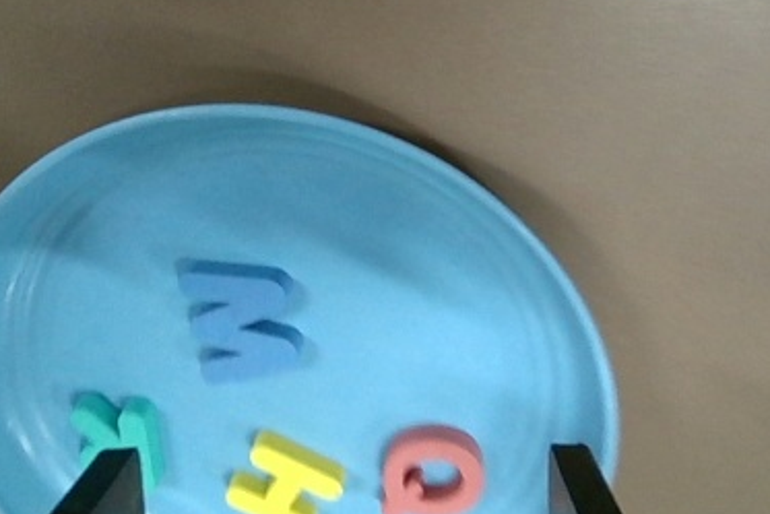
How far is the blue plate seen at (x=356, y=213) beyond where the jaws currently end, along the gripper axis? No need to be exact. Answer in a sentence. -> Measured along the approach axis, the fingertips are short of the blue plate seen at (x=356, y=213) by 6 centimetres.
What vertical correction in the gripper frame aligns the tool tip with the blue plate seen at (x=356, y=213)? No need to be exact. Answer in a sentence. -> In the tool frame, the vertical correction needed to align with the blue plate seen at (x=356, y=213) is 4 centimetres up.
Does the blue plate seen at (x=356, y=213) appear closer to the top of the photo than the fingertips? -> Yes.
